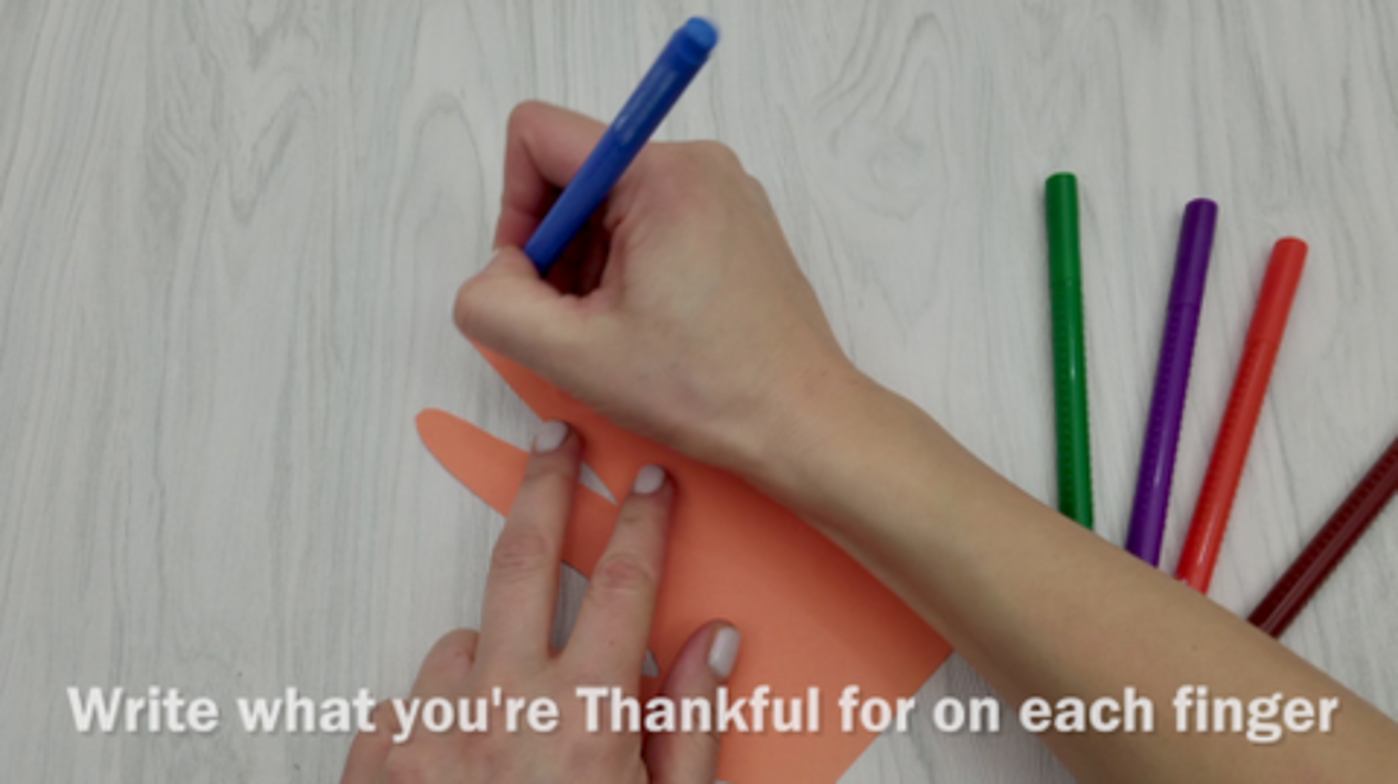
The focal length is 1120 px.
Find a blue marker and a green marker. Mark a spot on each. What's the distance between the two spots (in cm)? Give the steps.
Blue marker: pixel (621, 141), depth ≈ 32.3 cm
Green marker: pixel (1070, 351), depth ≈ 40.7 cm
Offset across the image ≈ 16.7 cm
Depth offset = 40.7 − 32.3 = 8.4 cm
Distance = √(offset across the image² + depth offset²) = √(16.7² + 8.4²) = 18.7 cm
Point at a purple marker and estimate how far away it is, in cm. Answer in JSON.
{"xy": [1172, 383], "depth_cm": 40.3}
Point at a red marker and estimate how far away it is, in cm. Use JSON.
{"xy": [1242, 415], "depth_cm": 40.1}
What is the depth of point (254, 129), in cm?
43.7
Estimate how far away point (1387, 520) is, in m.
0.404
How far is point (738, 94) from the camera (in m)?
0.448
